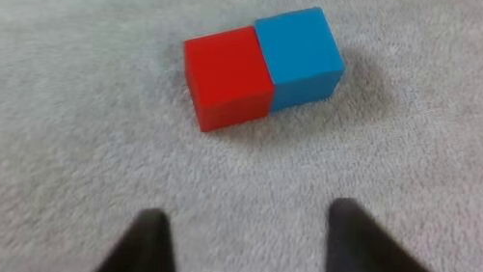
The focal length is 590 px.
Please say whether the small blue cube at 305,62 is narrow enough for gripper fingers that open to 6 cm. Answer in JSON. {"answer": true}
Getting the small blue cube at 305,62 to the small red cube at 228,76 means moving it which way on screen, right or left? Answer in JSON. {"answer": "left"}
